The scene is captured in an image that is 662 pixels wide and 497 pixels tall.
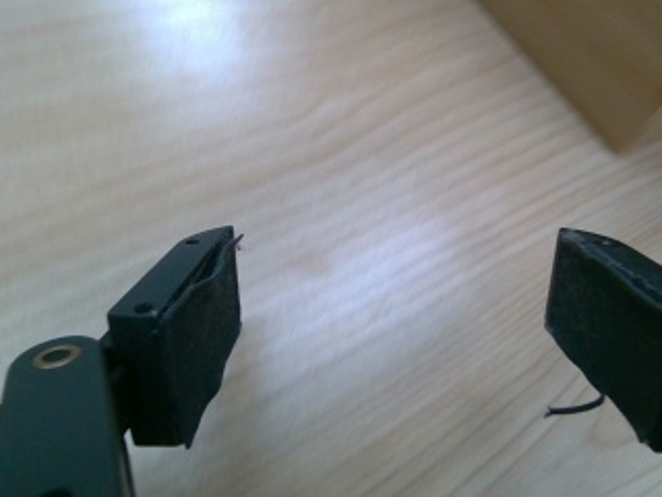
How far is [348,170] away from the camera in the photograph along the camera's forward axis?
0.146m

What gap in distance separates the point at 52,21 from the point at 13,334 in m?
0.119

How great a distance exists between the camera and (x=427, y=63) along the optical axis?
0.569 ft

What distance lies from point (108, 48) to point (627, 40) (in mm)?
179

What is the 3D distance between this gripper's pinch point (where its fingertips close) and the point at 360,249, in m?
0.022

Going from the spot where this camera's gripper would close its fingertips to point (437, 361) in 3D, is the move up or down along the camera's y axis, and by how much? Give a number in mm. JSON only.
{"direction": "down", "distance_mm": 22}

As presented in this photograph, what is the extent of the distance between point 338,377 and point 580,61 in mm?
144

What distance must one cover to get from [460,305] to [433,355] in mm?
17

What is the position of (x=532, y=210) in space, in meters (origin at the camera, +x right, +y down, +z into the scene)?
(0.066, -0.013, 0.144)

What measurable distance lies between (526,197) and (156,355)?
0.125m

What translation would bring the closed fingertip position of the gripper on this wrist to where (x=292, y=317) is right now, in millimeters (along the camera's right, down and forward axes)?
(-25, 11, 9)

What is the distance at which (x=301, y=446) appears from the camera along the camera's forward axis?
0.107 meters

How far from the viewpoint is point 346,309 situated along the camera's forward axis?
0.124 meters

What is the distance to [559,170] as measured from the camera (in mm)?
152

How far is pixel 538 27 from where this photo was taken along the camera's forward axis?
0.567 ft

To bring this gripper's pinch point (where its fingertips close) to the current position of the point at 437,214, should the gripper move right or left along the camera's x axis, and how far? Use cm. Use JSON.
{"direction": "right", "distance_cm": 1.9}

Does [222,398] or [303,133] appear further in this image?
[303,133]

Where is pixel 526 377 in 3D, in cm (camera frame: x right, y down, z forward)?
(5.2, 3.5, 11.8)

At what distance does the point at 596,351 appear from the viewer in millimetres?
80

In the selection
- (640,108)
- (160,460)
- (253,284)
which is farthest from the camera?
(640,108)

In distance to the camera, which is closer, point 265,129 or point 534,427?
point 534,427

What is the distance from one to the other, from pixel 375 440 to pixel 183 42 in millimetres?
151

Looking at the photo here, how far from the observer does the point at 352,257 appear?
0.131 metres

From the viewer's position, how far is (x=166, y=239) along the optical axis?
13.0 centimetres

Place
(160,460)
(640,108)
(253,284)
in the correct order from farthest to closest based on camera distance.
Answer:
(640,108), (253,284), (160,460)

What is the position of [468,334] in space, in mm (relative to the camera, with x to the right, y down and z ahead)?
(38, 24, 123)

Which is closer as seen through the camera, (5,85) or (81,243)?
(81,243)
